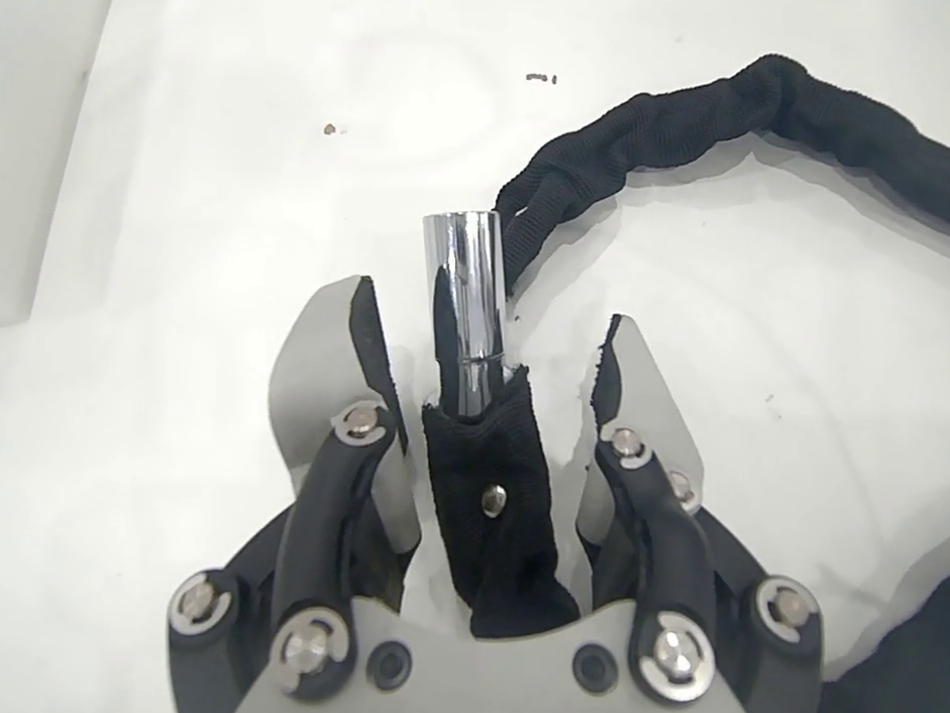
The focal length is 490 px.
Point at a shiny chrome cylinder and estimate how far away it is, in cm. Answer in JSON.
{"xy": [465, 291], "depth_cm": 11.1}
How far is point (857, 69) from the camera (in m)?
0.17
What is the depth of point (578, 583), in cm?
11.8
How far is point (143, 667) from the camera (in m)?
0.12
